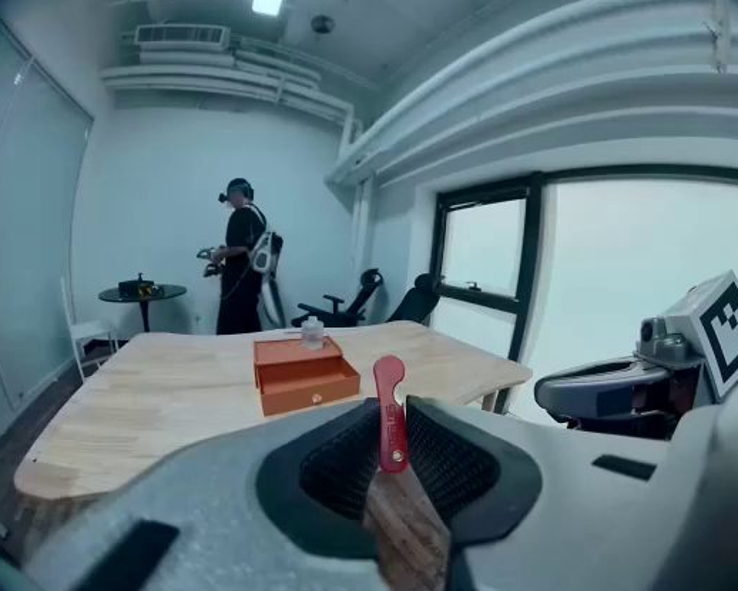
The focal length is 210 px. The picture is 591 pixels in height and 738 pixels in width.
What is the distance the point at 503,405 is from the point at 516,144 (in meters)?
1.704

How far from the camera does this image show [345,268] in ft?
8.649

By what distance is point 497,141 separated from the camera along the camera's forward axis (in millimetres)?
1034

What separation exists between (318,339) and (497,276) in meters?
1.365

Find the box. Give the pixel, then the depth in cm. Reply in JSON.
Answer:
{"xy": [307, 372], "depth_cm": 56.4}

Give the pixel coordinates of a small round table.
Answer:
(144, 294)

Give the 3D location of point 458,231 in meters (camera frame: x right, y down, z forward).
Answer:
(0.766, -0.557, 1.723)

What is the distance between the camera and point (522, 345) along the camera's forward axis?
3.809ft

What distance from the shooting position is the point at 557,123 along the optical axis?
26.24 inches

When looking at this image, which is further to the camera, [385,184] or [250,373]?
[385,184]

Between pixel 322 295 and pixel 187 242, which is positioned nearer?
pixel 187 242

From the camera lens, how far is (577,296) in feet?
3.068

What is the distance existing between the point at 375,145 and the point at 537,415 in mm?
2306

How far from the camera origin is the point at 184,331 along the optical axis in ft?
6.182

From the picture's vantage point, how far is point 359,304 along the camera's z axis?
1.976 m

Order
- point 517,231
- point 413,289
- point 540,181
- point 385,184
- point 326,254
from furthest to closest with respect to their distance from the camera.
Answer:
point 326,254 > point 385,184 > point 413,289 > point 517,231 > point 540,181

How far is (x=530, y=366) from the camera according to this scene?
1168 millimetres

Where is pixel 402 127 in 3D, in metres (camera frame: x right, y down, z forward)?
(0.230, -1.243, 1.331)

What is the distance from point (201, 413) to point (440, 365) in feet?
2.329
